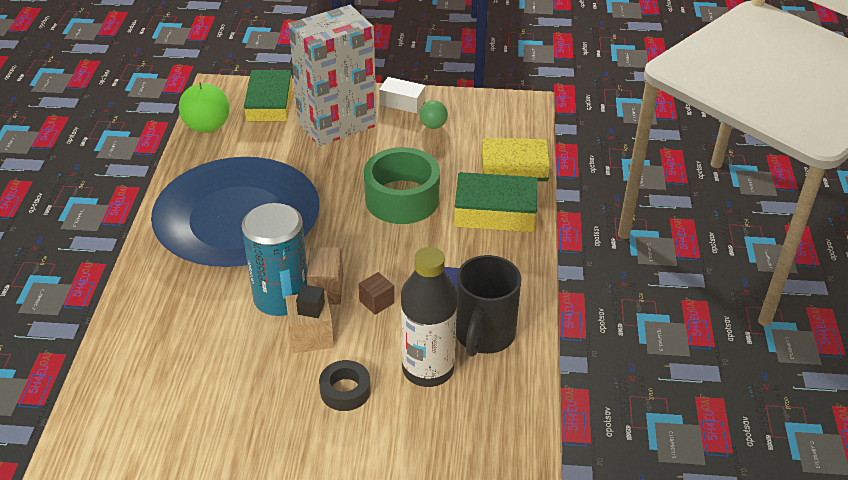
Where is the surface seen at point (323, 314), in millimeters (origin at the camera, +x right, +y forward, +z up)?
(-110, 1122, -81)

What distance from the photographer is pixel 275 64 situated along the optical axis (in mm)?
2923

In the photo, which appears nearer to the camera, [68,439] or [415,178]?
[68,439]

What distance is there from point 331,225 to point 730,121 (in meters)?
1.02

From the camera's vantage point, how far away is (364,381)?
1.09 meters

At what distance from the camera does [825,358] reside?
7.001 feet

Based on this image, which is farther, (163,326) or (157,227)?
(157,227)

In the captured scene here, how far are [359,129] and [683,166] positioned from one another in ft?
4.53

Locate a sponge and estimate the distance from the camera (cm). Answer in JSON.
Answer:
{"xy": [516, 157], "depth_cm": 135.1}

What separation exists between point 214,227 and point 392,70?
169.3cm

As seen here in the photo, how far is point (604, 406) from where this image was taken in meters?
2.04

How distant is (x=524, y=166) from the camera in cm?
134.3

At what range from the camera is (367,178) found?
1.29 meters

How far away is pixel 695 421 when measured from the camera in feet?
6.61

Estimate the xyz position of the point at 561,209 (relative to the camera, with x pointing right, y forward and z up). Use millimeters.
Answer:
(331, 2472, 73)

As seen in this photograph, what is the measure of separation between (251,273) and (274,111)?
0.37m

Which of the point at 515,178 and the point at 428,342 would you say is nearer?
the point at 428,342

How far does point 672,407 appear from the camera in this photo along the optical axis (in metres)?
2.04
